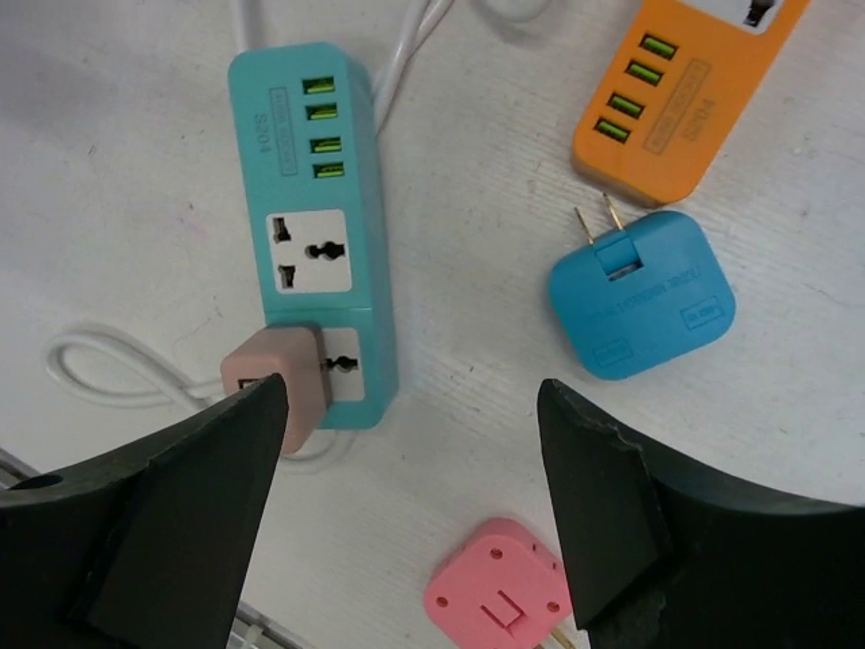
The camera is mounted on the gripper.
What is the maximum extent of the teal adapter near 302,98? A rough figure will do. Approx. 6 in
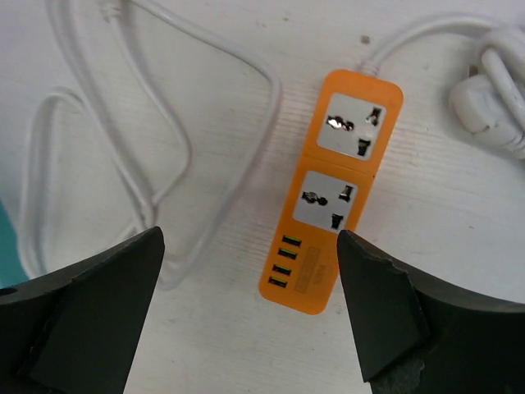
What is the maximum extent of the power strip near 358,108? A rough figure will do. Approx. 6 in
